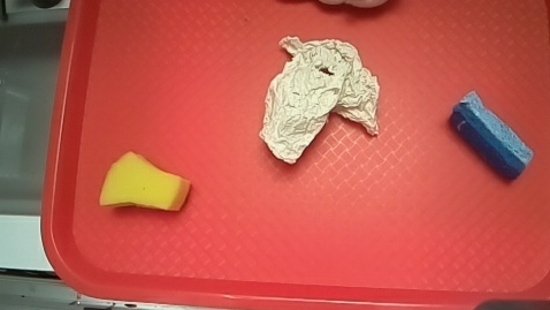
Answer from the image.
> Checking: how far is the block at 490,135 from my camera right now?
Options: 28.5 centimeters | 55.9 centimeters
28.5 centimeters
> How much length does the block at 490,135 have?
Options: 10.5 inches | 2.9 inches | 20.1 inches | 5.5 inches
2.9 inches
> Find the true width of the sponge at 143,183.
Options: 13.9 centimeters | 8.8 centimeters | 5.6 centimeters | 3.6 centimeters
3.6 centimeters
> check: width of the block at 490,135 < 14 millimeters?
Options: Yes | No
No
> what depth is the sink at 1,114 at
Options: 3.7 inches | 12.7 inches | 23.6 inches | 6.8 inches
12.7 inches
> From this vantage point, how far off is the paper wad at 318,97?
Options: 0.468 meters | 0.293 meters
0.293 meters
